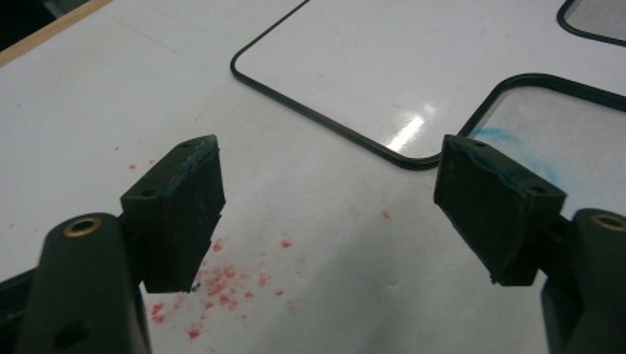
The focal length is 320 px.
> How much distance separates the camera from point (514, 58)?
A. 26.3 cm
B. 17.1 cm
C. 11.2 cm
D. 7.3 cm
B.
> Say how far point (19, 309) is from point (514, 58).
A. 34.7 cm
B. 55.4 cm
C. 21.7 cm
C.
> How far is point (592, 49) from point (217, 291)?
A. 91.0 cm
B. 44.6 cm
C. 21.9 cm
C.
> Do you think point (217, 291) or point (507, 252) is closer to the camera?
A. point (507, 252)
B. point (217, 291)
A.
